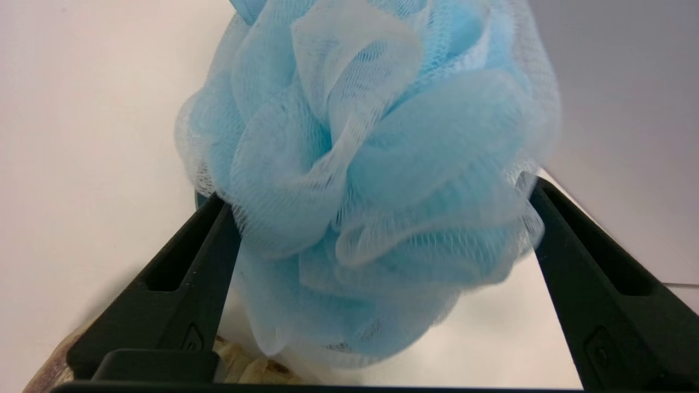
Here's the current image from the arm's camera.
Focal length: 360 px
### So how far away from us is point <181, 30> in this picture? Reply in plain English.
Maybe 20.4cm.

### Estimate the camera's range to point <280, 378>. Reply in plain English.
About 16.1cm.

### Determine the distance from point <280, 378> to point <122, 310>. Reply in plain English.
That's roughly 11.2cm.

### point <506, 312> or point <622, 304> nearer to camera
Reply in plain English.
Going with point <622, 304>.

